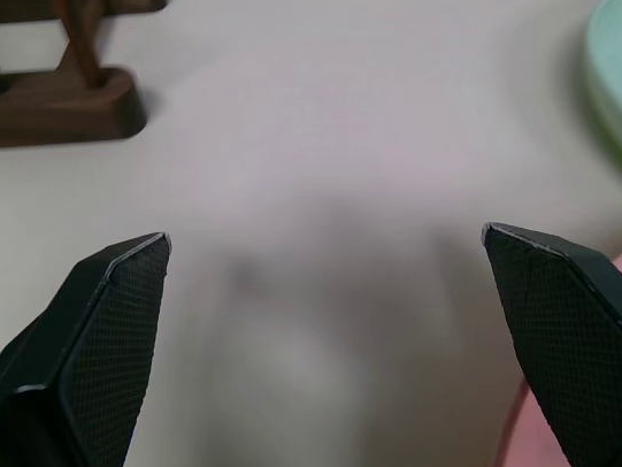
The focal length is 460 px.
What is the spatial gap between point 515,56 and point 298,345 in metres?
0.162

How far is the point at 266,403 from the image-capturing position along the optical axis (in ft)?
0.382

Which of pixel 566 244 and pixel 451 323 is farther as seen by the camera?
pixel 451 323

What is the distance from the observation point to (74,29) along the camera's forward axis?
14.7 cm

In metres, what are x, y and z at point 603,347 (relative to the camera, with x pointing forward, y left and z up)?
(0.067, -0.042, -0.016)

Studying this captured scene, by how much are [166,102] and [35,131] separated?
0.170ft

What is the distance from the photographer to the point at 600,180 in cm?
16.0

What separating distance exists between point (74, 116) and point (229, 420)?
12.5 centimetres

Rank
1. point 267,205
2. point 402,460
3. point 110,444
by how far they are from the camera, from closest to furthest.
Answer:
point 110,444, point 402,460, point 267,205

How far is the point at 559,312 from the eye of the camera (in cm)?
7.7

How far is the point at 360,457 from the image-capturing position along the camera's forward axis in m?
0.111

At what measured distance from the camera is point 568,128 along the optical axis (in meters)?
0.175

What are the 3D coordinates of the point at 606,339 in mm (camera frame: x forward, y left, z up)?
(66, -42, -15)

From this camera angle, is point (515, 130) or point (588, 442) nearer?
point (588, 442)

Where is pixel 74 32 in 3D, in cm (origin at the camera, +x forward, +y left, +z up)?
(14.8, 8.1, 6.9)

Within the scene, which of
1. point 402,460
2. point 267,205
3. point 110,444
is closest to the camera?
point 110,444

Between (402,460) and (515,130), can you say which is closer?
(402,460)

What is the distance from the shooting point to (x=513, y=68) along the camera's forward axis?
197 millimetres

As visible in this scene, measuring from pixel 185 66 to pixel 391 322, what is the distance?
14.7cm

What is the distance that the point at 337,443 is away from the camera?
0.113 meters

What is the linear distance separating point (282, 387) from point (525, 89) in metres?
0.155

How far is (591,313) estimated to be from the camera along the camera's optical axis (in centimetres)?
6.9
